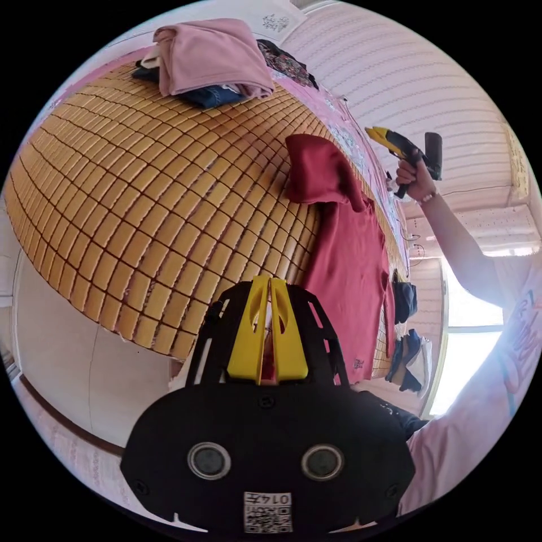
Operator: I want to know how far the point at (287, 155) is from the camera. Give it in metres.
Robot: Along the camera's viewing axis, the point at (287, 155) is 0.261 m out.
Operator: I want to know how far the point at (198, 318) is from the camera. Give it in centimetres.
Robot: The point at (198, 318) sits 16.0 cm from the camera.
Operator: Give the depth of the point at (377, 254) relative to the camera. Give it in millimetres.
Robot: Seen from the camera, the point at (377, 254) lies at a depth of 492 mm.
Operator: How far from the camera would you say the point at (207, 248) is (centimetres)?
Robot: The point at (207, 248) is at a depth of 17.1 cm.
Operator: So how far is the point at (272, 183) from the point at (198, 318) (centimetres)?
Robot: From the point at (272, 183) to the point at (198, 318) it is 22.4 cm.
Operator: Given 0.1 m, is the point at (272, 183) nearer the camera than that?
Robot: no
